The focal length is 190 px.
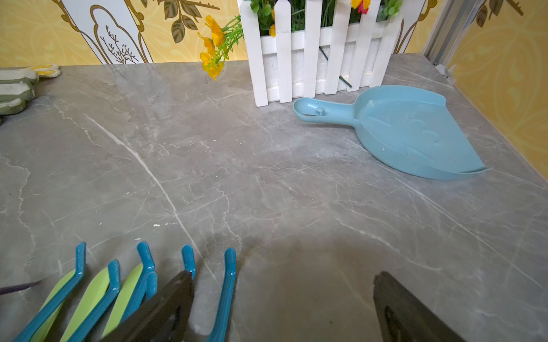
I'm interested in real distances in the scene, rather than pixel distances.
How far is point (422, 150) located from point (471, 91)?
0.769ft

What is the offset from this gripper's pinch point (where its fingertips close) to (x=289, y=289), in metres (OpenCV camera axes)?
(0.009, 0.035, 0.055)

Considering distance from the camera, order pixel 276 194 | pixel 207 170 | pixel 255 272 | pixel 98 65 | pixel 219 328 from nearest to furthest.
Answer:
pixel 219 328
pixel 255 272
pixel 276 194
pixel 207 170
pixel 98 65

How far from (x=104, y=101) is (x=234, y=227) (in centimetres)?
33.9

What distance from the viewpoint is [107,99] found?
335mm

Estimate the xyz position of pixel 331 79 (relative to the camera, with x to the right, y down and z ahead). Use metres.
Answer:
(0.080, -0.128, 0.287)

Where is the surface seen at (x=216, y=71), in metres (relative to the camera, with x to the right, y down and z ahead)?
(-0.082, -0.125, 0.256)

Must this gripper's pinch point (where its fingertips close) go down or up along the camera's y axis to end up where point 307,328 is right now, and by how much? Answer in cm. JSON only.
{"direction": "down", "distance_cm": 5.2}

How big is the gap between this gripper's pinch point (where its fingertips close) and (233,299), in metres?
0.07

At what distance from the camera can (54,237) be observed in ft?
0.60

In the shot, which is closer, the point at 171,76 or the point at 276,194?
the point at 276,194

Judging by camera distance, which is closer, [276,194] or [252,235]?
[252,235]

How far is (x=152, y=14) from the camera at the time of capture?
38.1cm

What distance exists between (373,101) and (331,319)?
0.25m

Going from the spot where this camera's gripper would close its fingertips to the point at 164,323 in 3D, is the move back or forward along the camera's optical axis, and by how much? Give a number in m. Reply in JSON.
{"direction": "back", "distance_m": 0.017}

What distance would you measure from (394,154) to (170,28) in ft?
1.55

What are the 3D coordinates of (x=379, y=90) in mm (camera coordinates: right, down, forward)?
(141, -105, 266)

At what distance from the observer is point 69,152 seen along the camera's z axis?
25.6cm

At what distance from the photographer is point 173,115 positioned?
297 mm

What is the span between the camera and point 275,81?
27.2 cm

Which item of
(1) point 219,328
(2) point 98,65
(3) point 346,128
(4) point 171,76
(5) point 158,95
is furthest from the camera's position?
(2) point 98,65

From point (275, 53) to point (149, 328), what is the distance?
0.27 meters

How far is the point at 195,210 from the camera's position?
195mm

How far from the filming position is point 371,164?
22.2cm

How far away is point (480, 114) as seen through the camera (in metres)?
0.28

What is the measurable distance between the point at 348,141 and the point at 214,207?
0.580 ft

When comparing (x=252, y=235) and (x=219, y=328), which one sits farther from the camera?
(x=252, y=235)
